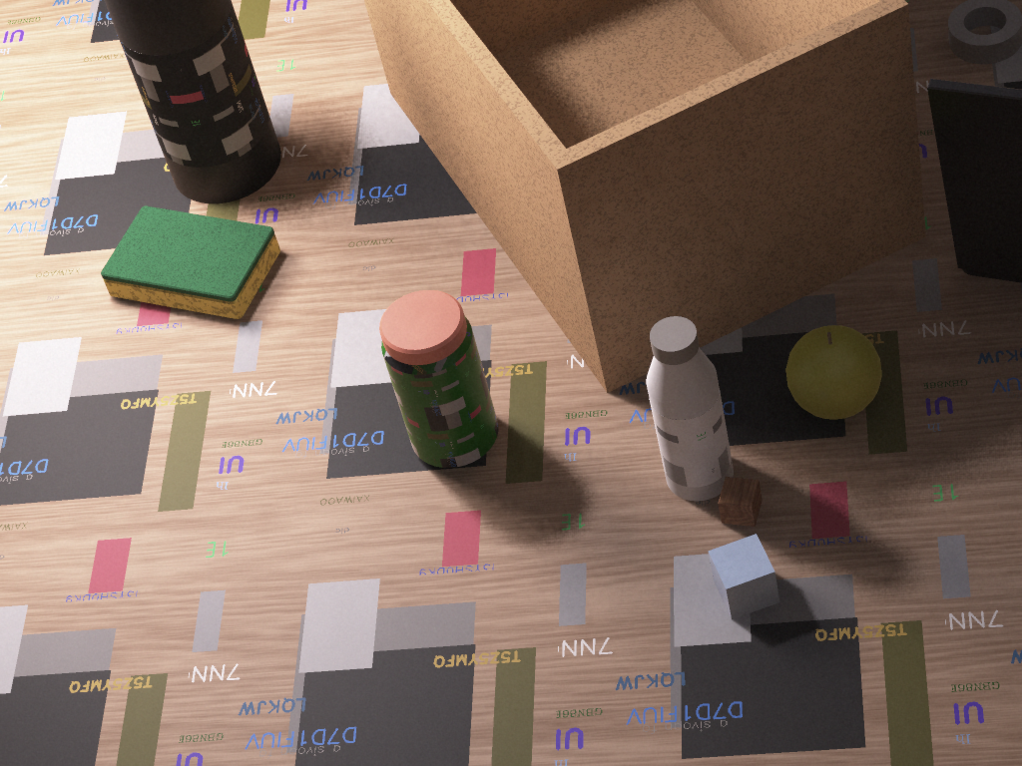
range to the bottle seen at [688, 412]: 1.63 metres
the sponge seen at [191, 261] distance from lens: 1.90 metres
estimated depth of the surface at [645, 213]: 1.67 metres
estimated 3D distance, the bottle seen at [688, 412] to the sponge seen at [191, 261]: 0.46 metres
distance from camera to the block seen at [744, 576]: 1.61 metres
the surface at [892, 484] vs the surface at [278, 242] nearer camera: the surface at [892, 484]
camera proximity the jar seen at [438, 378] vs the surface at [633, 16]: the jar seen at [438, 378]
est. distance the jar seen at [438, 378] to the block seen at [744, 576]: 0.24 metres
